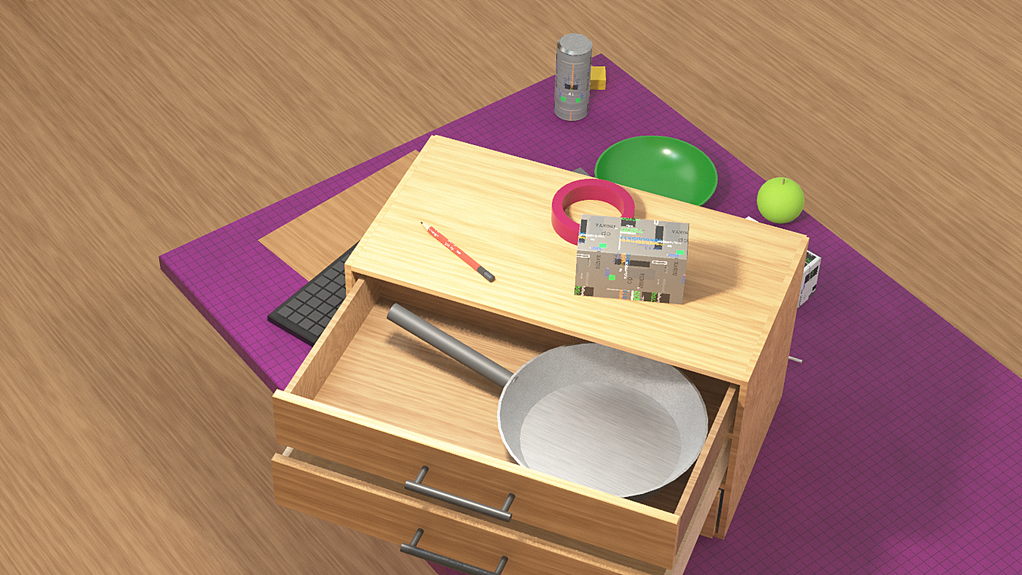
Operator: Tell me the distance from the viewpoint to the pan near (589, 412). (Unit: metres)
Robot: 2.2 meters
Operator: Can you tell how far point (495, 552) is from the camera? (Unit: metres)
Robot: 2.2 meters
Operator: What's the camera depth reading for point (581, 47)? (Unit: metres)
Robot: 2.9 meters
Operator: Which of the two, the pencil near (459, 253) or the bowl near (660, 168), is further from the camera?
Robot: The bowl
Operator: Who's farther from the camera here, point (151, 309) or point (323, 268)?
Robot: Point (151, 309)
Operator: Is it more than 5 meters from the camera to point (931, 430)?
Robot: Nope
